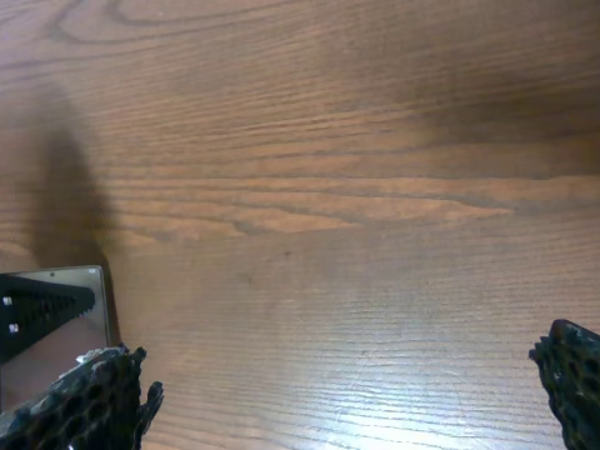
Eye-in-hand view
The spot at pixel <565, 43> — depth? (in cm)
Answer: 25.6 centimeters.
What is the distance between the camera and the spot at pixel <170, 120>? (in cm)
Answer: 38.0 centimeters.
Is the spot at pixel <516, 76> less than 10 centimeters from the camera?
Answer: Nope.
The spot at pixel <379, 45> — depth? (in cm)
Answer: 30.9 centimeters.
